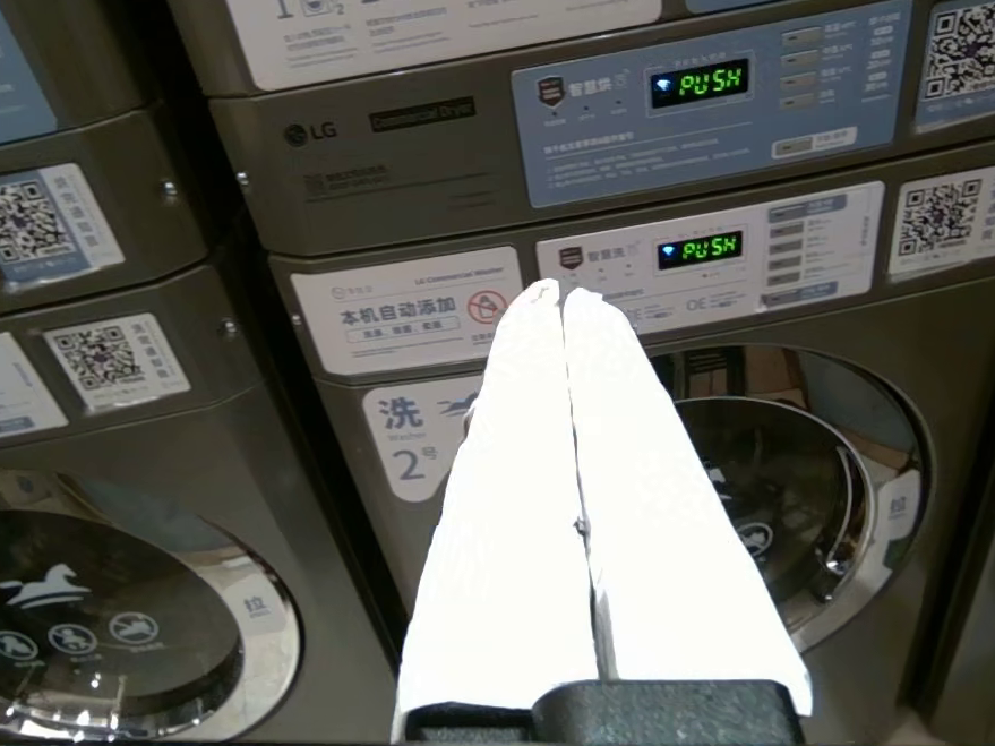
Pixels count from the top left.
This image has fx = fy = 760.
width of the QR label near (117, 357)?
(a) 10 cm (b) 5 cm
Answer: (a)
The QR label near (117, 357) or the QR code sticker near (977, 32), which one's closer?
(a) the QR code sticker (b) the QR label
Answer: (a)
